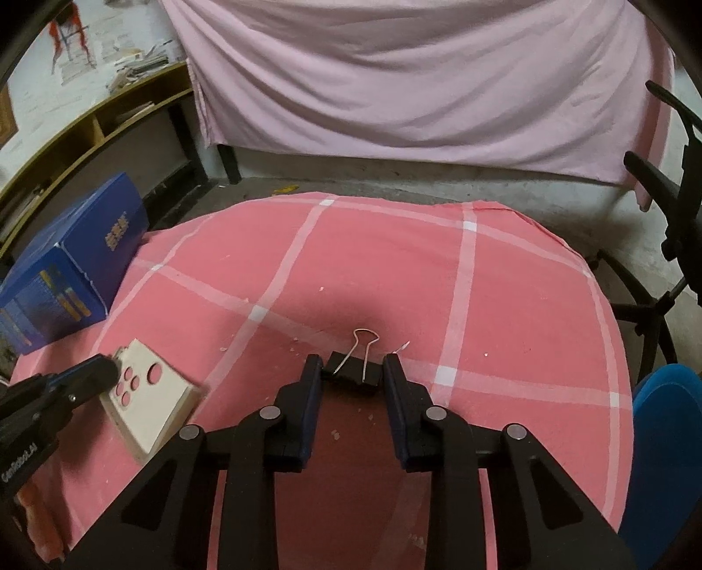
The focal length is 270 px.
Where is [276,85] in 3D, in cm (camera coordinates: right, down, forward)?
(-24.1, -69.3, 68.3)

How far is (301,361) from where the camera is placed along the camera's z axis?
0.400ft

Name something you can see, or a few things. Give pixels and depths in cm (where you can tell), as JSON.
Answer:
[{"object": "black binder clip", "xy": [353, 373], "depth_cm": 10.4}, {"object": "black office chair", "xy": [676, 219]}, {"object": "pink sheet", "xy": [417, 88], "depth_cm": 60.4}, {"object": "case", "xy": [152, 401], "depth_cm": 10.2}]

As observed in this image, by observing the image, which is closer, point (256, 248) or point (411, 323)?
point (411, 323)

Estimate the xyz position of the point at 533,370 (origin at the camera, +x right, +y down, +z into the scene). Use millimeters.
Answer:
(87, 37, 101)

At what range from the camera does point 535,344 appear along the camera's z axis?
0.359 ft

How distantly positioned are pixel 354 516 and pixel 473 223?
172 millimetres

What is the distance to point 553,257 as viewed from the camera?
142mm

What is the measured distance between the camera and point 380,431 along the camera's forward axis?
98mm

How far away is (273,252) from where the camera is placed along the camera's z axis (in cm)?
16.7

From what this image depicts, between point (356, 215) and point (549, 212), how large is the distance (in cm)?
98.4

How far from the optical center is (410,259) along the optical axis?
0.493ft

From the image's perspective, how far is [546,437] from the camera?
0.259 feet

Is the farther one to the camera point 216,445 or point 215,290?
point 215,290

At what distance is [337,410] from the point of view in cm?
10.3

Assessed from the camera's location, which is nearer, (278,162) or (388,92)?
(388,92)

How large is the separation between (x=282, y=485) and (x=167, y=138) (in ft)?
5.020

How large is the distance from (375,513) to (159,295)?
6.90 inches
